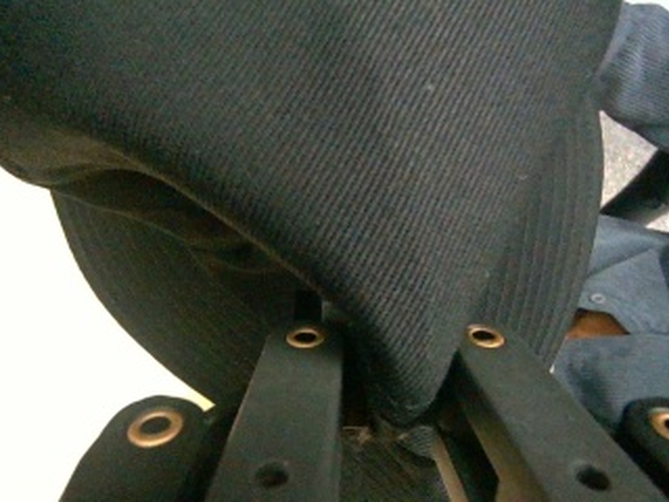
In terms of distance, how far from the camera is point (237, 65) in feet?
0.215

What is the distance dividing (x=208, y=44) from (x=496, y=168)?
0.155 feet

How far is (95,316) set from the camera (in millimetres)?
366

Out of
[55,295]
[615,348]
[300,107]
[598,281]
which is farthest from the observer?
[598,281]

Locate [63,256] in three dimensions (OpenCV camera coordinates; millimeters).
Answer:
(-229, 4, 375)

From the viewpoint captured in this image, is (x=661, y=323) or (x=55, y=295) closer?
(x=55, y=295)

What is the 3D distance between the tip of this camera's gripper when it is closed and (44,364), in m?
0.347

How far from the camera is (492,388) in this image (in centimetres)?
6.7

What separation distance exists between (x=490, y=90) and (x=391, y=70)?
0.052 ft

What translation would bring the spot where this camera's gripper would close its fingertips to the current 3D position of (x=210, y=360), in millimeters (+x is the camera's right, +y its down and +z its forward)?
(-44, 25, 16)

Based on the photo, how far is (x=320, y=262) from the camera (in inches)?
2.65

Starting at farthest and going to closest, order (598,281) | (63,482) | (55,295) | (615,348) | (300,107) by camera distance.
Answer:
(598,281), (615,348), (55,295), (63,482), (300,107)

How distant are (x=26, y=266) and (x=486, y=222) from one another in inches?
16.14

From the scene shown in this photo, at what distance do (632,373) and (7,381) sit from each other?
1.728 feet

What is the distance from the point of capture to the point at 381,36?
0.212 ft

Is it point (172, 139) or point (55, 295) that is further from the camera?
point (55, 295)

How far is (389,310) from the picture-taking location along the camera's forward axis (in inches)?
2.69

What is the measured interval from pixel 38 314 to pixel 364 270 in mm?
386

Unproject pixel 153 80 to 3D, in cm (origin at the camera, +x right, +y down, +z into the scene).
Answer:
(-2.7, -2.5, 6.6)

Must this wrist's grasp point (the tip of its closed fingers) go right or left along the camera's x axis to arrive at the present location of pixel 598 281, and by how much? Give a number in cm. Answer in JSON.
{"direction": "right", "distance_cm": 25.8}

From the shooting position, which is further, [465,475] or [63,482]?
[63,482]

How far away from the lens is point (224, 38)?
66 millimetres

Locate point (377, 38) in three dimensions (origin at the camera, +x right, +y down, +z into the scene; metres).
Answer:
(0.006, -0.030, 0.065)

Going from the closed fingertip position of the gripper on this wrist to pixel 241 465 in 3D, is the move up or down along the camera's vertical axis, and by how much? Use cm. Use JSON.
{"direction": "down", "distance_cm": 1.8}

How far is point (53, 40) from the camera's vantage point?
2.67 inches

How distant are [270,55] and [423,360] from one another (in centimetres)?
5.1

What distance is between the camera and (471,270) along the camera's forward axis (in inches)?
2.82
